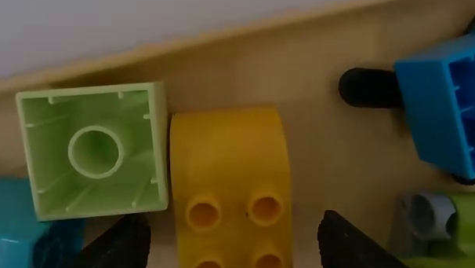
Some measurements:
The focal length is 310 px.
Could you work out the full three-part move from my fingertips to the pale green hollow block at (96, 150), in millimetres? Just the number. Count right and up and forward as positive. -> [-36, +29, -1]
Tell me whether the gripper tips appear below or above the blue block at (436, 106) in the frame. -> below
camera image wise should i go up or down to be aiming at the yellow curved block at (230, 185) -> up
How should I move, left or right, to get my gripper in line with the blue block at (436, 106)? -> right
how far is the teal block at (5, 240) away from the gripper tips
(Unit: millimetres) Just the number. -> 58
